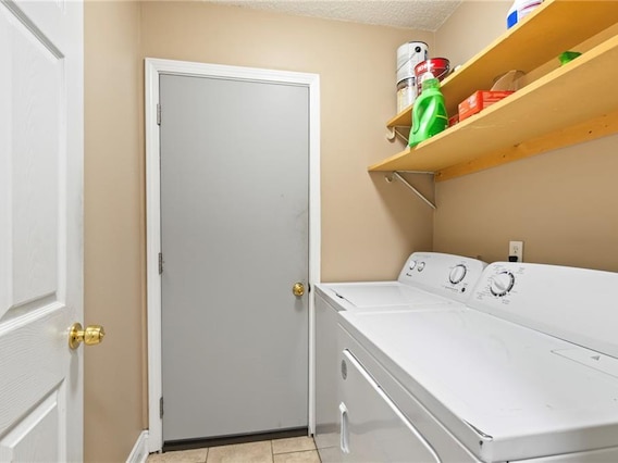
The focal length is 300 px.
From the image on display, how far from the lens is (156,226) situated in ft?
5.62

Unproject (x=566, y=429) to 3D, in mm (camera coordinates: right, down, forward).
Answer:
(449, 347, 533)

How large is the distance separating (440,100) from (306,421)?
1961mm

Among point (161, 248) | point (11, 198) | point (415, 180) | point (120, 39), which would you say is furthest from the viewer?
point (415, 180)

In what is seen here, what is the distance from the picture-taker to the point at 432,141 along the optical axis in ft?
4.33

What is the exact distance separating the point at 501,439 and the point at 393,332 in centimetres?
50

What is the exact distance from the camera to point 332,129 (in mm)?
1929

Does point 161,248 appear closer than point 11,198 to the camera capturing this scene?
No

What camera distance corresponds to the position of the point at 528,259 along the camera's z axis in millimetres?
1356

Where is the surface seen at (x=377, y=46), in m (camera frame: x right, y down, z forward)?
(0.45, -1.22, 1.99)

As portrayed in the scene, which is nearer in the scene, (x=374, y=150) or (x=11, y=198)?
(x=11, y=198)

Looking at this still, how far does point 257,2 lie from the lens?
5.86 ft

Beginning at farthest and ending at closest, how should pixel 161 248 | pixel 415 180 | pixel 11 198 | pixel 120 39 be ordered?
1. pixel 415 180
2. pixel 161 248
3. pixel 120 39
4. pixel 11 198

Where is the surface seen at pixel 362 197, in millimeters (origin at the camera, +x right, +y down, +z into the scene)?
(352, -224, 1979)

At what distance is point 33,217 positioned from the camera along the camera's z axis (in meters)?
0.65

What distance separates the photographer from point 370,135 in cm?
199

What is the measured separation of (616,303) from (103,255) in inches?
68.1

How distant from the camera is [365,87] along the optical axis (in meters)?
1.98

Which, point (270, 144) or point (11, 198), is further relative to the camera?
point (270, 144)

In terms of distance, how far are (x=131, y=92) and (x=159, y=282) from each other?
3.39 feet

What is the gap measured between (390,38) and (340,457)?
2396mm

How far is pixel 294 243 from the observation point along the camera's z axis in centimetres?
188

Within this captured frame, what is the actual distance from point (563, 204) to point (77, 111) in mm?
1725
